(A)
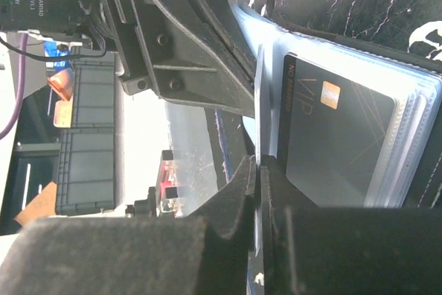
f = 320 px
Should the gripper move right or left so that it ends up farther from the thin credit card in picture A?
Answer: Left.
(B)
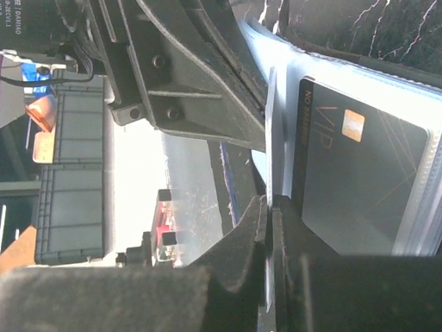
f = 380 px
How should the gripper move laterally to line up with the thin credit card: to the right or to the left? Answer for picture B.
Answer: Right.
